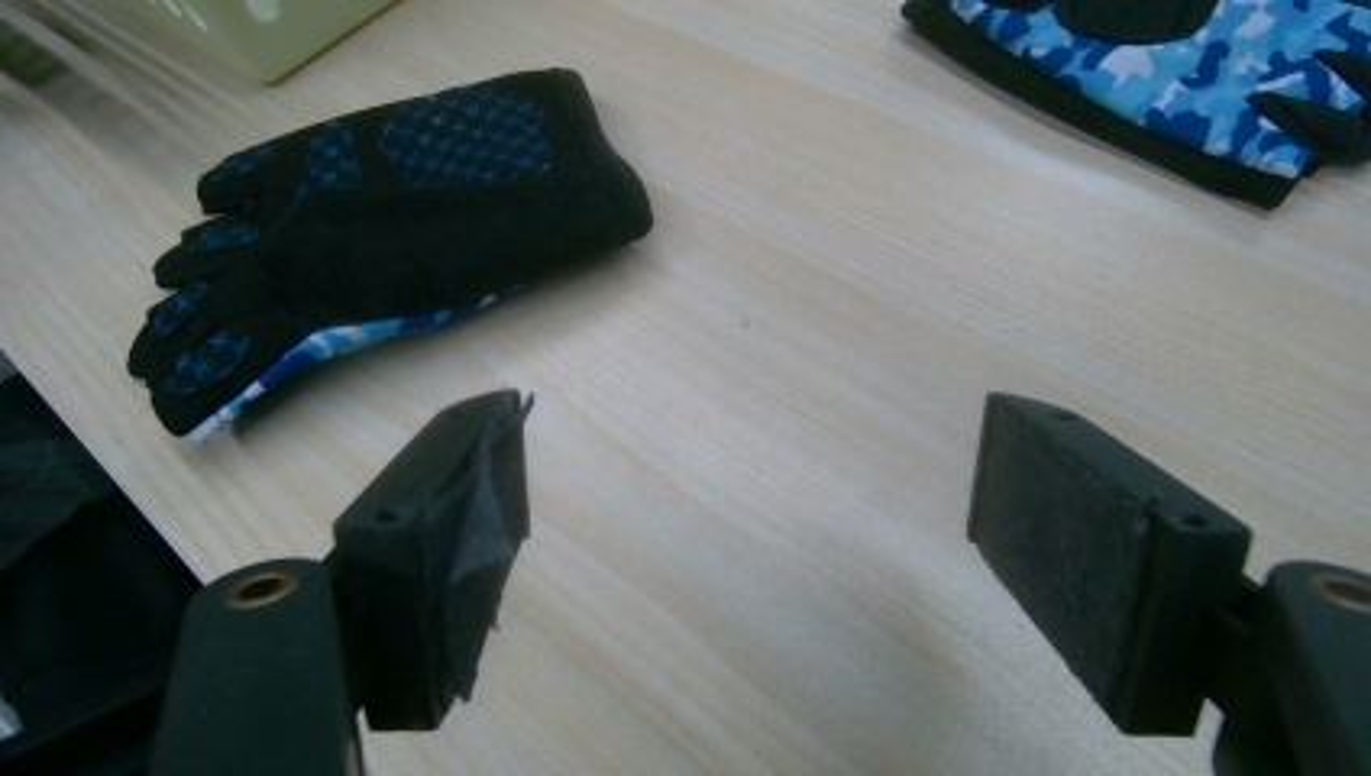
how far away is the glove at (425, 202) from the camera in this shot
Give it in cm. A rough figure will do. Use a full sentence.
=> The distance between the lens and the glove at (425, 202) is 16cm.
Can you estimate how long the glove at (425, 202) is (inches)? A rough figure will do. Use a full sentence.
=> The longest side of the glove at (425, 202) is approximately 5in.
